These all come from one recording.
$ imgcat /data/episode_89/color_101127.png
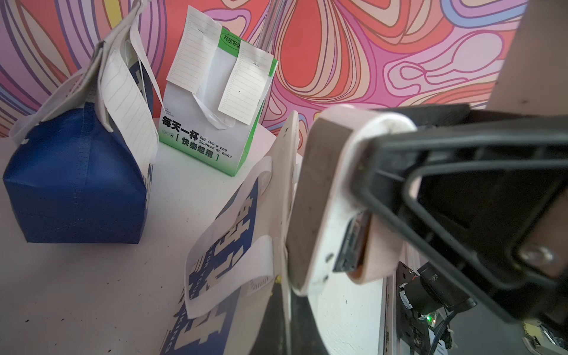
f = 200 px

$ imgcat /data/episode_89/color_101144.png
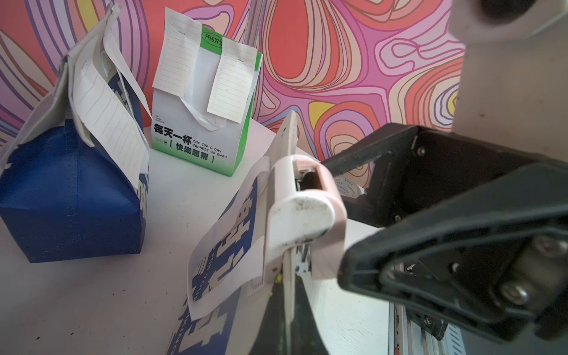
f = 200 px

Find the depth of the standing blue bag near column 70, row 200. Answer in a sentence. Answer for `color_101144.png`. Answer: From the lens, the standing blue bag near column 70, row 200 is about 213 mm away.
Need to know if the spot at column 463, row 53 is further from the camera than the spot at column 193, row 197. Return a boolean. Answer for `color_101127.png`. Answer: True
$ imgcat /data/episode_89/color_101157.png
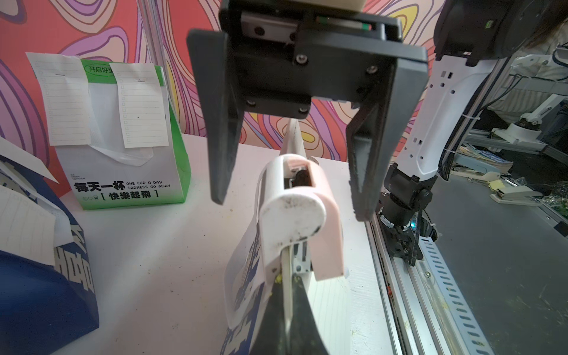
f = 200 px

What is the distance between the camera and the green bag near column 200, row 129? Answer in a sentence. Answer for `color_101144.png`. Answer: From the lens, the green bag near column 200, row 129 is about 442 mm away.
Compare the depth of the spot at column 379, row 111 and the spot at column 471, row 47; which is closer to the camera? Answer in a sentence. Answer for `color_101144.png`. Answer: Of the spot at column 379, row 111 and the spot at column 471, row 47, the shallower in depth is the spot at column 471, row 47.
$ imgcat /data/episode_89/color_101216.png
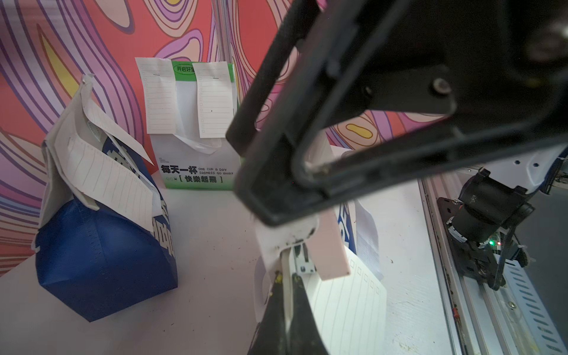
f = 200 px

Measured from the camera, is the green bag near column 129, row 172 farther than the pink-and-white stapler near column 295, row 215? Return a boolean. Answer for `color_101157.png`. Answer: True
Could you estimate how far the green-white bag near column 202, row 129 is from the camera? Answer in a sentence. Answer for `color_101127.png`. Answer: The green-white bag near column 202, row 129 is at a depth of 450 mm.
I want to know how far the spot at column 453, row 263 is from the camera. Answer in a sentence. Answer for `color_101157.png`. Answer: From the lens, the spot at column 453, row 263 is about 417 mm away.
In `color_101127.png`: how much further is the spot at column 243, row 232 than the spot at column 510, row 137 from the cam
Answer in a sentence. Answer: The additional distance from the camera to the spot at column 243, row 232, beyond the spot at column 510, row 137, is 102 mm.
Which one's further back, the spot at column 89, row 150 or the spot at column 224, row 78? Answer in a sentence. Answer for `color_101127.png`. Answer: Measured from the camera, the farther of the spot at column 89, row 150 and the spot at column 224, row 78 is the spot at column 224, row 78.
